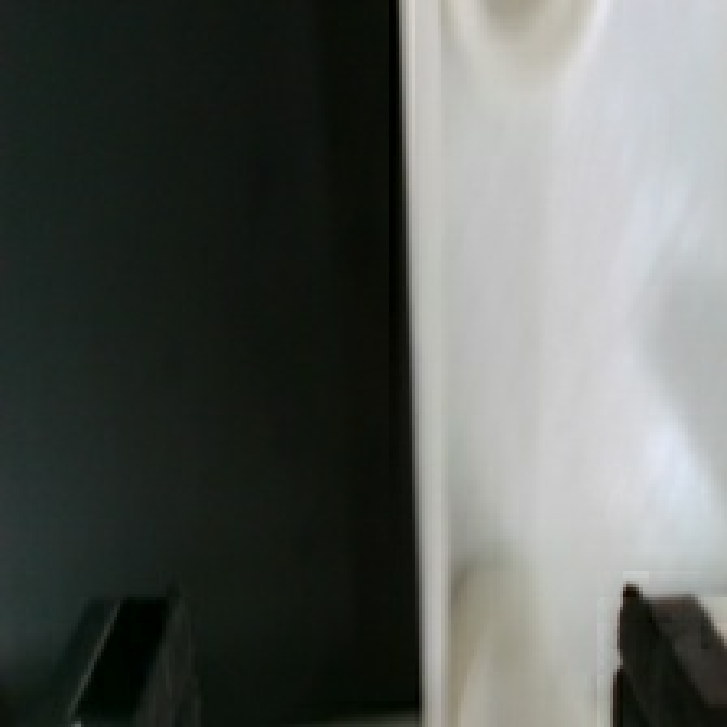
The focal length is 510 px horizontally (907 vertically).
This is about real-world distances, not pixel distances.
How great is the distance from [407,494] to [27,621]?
13.5cm

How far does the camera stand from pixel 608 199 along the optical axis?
137mm

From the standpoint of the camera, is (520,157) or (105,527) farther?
(105,527)

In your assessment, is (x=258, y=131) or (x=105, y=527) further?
(x=105, y=527)

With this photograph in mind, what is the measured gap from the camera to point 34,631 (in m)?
0.180

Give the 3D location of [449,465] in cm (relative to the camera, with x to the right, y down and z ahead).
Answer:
(2.5, 1.9, 15.8)

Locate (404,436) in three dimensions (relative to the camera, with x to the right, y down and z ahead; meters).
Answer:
(0.011, 0.014, 0.159)

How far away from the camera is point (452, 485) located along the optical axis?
160mm

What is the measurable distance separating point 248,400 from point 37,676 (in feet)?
0.345

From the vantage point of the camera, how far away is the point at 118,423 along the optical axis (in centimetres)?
15.9

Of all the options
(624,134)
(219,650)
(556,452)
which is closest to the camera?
(624,134)

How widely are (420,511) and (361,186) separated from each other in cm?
6.3

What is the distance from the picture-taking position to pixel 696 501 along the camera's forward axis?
162 mm

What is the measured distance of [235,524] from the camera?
6.59 inches

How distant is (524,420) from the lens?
15.4 centimetres

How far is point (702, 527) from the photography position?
16.4 centimetres

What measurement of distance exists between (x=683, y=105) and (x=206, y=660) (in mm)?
175

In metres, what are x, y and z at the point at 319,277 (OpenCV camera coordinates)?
(-0.014, -0.013, 0.146)

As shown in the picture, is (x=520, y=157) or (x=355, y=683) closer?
(x=520, y=157)

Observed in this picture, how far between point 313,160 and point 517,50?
2.14 inches

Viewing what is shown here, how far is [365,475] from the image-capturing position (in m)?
0.162

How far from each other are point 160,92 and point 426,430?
0.300ft

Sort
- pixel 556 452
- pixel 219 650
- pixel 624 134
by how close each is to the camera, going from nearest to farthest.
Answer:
1. pixel 624 134
2. pixel 556 452
3. pixel 219 650
